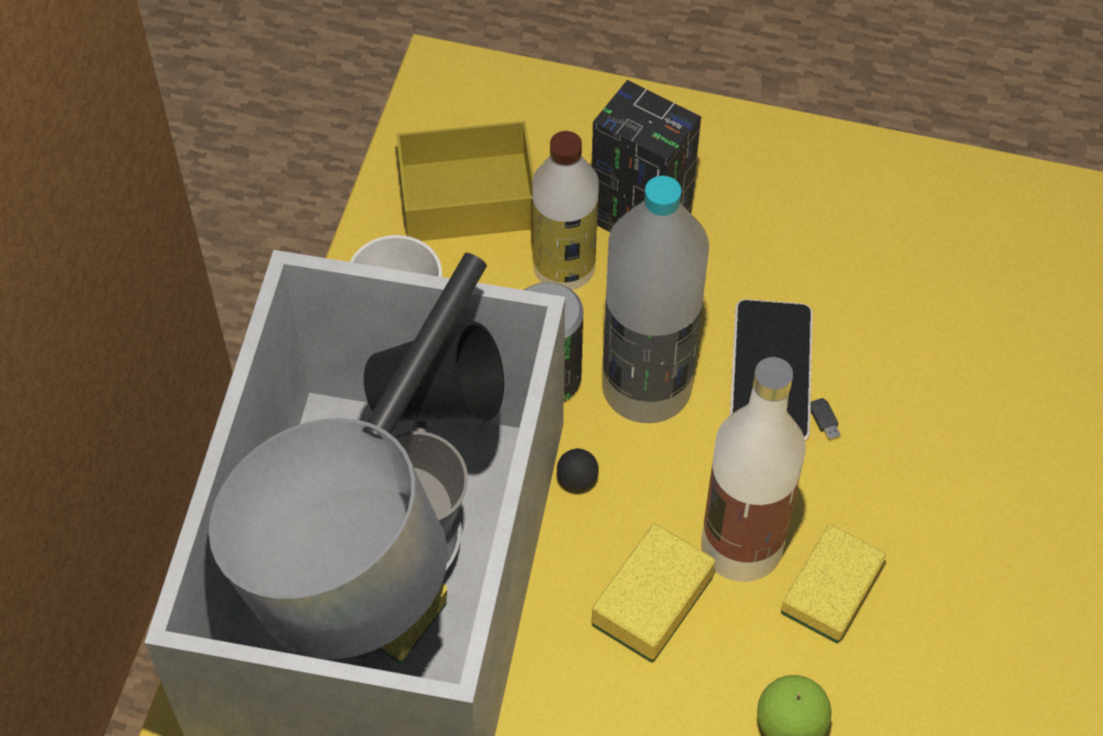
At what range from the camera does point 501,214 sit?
1972mm

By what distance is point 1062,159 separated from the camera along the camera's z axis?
3.22m

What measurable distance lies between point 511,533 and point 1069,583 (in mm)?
555

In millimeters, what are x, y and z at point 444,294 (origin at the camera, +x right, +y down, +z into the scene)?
(-88, -60, 1604)

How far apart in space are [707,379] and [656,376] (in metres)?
0.11

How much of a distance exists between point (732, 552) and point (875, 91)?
1718 mm

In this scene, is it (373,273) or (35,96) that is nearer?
(373,273)

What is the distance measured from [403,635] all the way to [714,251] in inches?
23.37

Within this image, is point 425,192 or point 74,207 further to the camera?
point 74,207

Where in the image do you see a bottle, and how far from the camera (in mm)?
[653, 305], 1708 mm

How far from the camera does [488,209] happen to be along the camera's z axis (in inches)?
77.28

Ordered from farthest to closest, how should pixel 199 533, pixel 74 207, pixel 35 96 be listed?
1. pixel 74 207
2. pixel 35 96
3. pixel 199 533

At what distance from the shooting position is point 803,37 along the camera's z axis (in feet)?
11.03

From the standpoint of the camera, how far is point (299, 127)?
3256 mm

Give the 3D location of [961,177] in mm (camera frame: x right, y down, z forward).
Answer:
(426, -198, 2038)

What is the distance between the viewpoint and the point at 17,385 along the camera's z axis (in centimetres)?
213.7

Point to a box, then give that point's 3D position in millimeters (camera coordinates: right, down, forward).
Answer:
[641, 150], at (85, -206, 1858)

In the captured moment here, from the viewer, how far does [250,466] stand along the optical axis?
1584mm

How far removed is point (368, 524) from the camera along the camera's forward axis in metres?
1.62
